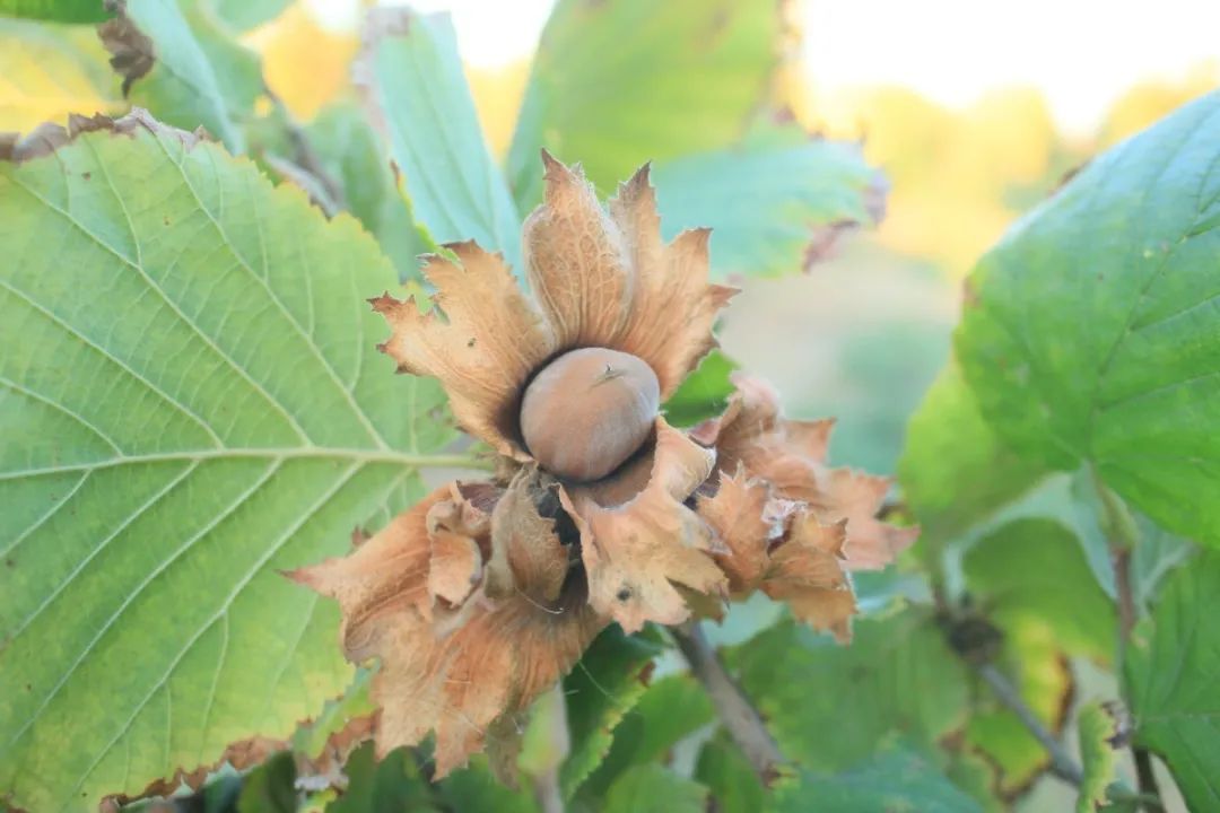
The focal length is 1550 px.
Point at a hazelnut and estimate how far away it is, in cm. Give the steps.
Position in the image: (590, 412)
Edge pixels: (531, 454), (651, 367)
Size in pixels = sqrt((651 - 531)^2 + (454 - 367)^2) = 148 px
Physical size: about 1.9 cm
Depth = focal length * physical size / size in pixels = 1550 * 1.9 / 148 = 19.9 cm
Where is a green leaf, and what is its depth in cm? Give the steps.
Position in the image: (438, 131)
Edge pixels: (382, 9), (519, 270)
Size in pixels = sqrt((519 - 382)^2 + (270 - 9)^2) = 295 px
Physical size: about 4.6 cm
Depth = focal length * physical size / size in pixels = 1550 * 4.6 / 295 = 24.2 cm
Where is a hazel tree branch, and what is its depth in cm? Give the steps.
Position in the image: (730, 701)
Edge pixels: (682, 624), (776, 776)
Size in pixels = sqrt((776 - 682)^2 + (776 - 624)^2) = 179 px
Physical size: about 2.7 cm
Depth = focal length * physical size / size in pixels = 1550 * 2.7 / 179 = 23.4 cm
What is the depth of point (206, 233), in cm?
21.0
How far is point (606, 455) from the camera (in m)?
0.20
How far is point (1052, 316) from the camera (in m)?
0.23
